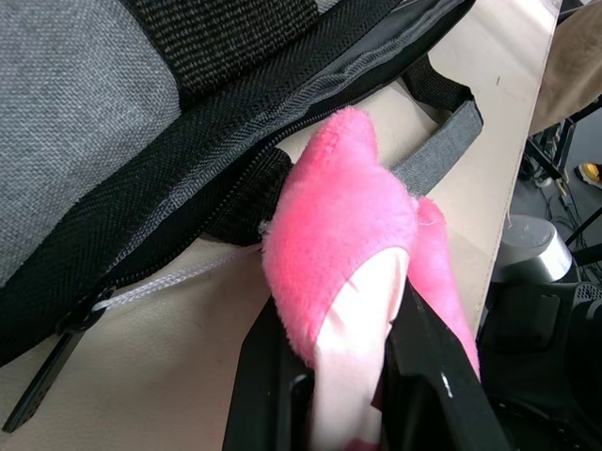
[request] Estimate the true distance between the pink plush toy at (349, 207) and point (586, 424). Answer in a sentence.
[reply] From the pink plush toy at (349, 207) to point (586, 424) it is 27.3 cm.
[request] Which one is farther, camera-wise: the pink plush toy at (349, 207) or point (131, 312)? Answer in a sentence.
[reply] Of the pink plush toy at (349, 207) and point (131, 312), the camera is farther from point (131, 312).
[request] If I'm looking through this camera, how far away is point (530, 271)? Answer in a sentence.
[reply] The camera's distance to point (530, 271) comes out to 36.1 cm.
